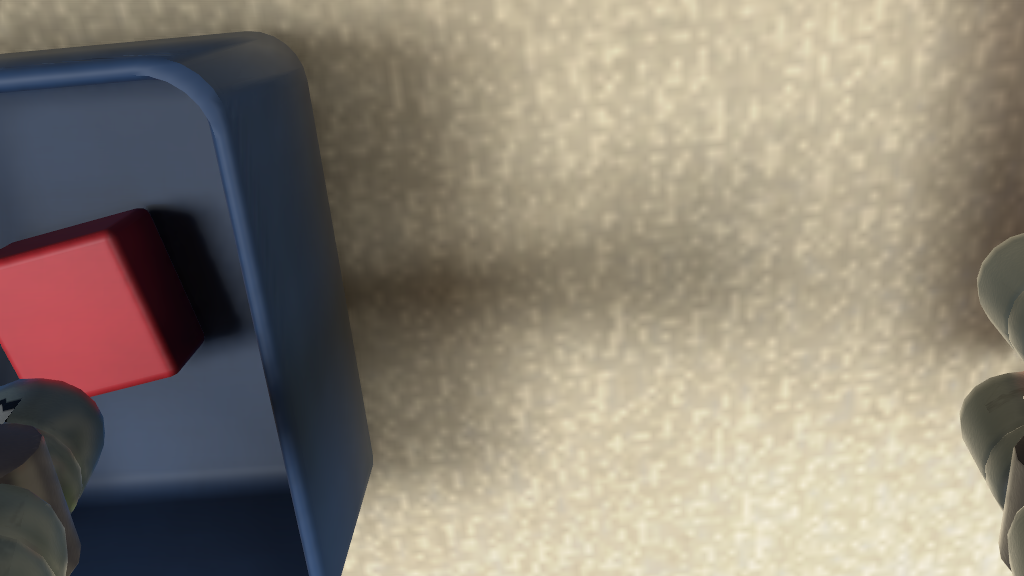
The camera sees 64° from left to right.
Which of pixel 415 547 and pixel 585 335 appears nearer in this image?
pixel 585 335

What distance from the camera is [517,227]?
0.576 ft

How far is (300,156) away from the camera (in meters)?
0.15

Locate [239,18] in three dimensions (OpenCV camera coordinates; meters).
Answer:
(-0.053, -0.052, 0.160)

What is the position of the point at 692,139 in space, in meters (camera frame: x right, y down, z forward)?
(0.037, -0.030, 0.169)

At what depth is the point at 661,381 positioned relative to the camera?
0.19 metres

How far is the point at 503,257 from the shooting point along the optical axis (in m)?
0.18

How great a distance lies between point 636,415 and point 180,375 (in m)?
0.10

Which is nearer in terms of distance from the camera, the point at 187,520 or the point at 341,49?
the point at 341,49

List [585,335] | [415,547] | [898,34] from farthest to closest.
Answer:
[415,547] → [585,335] → [898,34]

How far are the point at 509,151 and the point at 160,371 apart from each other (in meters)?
0.08

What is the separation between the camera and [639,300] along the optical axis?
0.18 m

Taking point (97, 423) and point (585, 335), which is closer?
point (97, 423)

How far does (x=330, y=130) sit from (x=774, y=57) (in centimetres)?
9.0

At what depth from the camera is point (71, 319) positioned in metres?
0.16

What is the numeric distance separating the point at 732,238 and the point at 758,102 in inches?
1.13

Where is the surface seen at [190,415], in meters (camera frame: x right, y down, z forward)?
(-0.074, 0.029, 0.190)

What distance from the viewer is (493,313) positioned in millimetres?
183

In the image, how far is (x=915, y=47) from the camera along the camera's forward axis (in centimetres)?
16.2

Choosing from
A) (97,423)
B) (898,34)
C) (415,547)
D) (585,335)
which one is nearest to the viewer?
(97,423)

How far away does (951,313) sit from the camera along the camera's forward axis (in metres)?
0.18

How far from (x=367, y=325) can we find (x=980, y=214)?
0.438 feet

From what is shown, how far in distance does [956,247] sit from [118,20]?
0.18 metres
